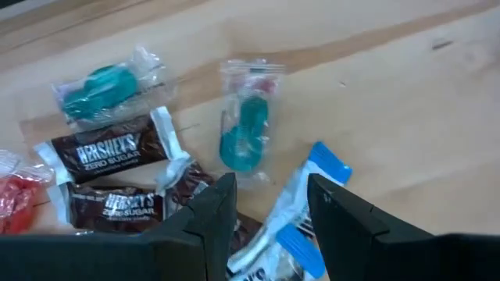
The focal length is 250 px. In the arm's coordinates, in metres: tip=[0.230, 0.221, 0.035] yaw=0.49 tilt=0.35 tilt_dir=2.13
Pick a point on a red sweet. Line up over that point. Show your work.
Red sweet: pixel (19, 188)
Spot straight below the gripper: (270, 173)
Error right in the picture ≈ -0.156 m
Error up in the picture ≈ -0.010 m
Picture right, in the arm's axes = (cos(yaw), sin(yaw)) = (cos(0.49), sin(0.49)) = (0.882, 0.471)
Picture up, in the arm's axes = (-sin(yaw), cos(yaw)) = (-0.471, 0.882)
Move = error right × picture right + error up × picture up = -0.156 × (0.882, 0.471) + (-0.010) × (-0.471, 0.882) = (-0.133, -0.082) m
Goal = tip + move = (0.230, 0.221) + (-0.133, -0.082) = (0.097, 0.139) m
Distance to move = √((-0.133)² + (-0.082)²) = 0.156 m
Lined up already (within 0.02 m)? 0.156 ≥ 0.02, so no
